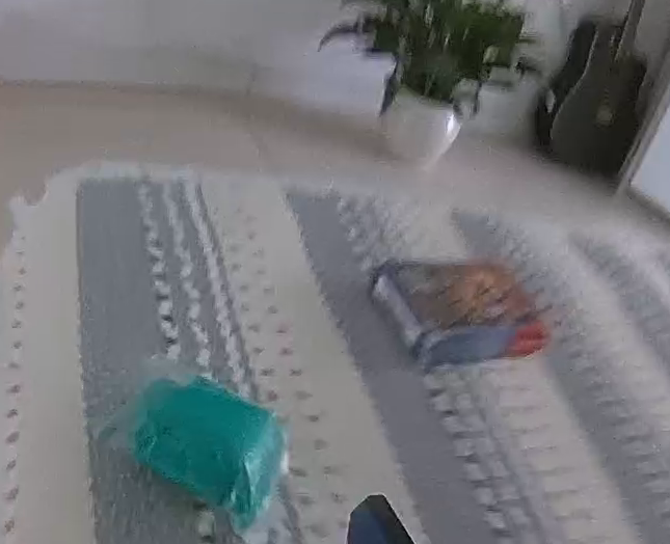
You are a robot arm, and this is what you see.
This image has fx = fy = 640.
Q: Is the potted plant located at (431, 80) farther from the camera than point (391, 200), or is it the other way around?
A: The potted plant located at (431, 80)
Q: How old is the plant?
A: Can't tell from the photo.
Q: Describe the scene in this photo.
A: A striped and patterned rug in grey and off-white lies on a pale floor, with a couple of packaged items on it. A plant in a white pot stands near the wall, and a dark guitar-shaped object is in the corner. The picture is rather blurry.
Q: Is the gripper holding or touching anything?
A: No, it doesn't appear to be holding or touching anything.
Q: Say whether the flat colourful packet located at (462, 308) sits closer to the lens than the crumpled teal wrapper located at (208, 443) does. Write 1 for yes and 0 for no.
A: 0
